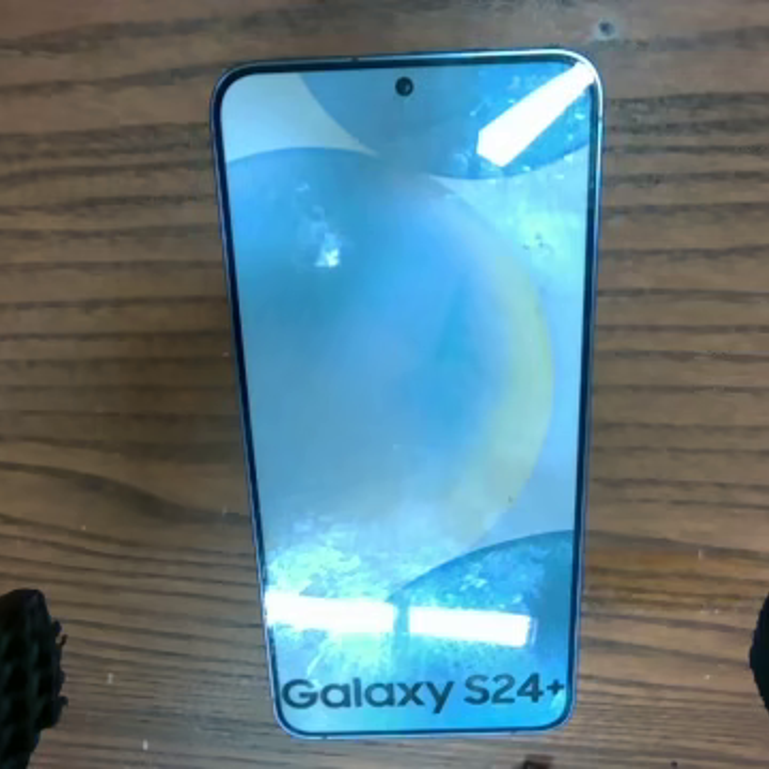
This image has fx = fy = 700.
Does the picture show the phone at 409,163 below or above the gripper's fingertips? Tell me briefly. In the picture, the phone at 409,163 is above the gripper's fingertips.
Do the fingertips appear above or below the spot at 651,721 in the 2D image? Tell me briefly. The fingertips appear above the spot at 651,721 in the 2D image.
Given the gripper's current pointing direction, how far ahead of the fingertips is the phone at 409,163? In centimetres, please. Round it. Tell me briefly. 7 centimetres forward.
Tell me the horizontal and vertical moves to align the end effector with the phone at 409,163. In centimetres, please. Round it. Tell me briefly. Roughly 0 centimetres to the right and 5 centimetres up.
